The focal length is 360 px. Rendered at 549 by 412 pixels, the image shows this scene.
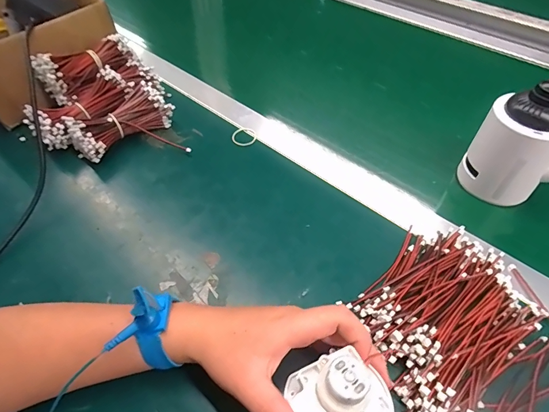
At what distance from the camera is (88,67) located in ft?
1.541

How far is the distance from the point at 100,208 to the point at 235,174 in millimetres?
157

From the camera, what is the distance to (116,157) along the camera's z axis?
1.526 ft

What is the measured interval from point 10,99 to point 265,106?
107.4 cm

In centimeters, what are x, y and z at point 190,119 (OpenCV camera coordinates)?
(-11.7, -11.9, 49.2)

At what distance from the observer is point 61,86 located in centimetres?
45.6

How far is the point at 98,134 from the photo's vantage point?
16.81 inches

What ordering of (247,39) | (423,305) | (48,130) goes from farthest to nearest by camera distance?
(247,39)
(48,130)
(423,305)

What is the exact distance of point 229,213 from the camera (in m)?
0.394

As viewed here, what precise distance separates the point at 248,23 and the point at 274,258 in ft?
3.878

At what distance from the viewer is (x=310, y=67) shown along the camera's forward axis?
4.793ft

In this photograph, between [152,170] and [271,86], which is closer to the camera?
[152,170]

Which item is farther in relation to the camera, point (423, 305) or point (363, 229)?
point (363, 229)

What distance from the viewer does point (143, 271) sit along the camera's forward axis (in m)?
0.348

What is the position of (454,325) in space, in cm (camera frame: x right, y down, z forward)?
(14.2, 9.5, 28.2)

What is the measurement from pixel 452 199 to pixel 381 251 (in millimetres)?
164

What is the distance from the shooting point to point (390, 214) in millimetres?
386

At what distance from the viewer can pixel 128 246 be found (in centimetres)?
36.6

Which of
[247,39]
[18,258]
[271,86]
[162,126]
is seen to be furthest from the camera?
[271,86]

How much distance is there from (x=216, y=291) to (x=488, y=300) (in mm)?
236

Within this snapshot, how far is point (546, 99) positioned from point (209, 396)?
1.293ft

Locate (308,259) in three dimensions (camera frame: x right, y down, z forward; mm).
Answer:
(34, 53, 355)

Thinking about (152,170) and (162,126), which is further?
(162,126)
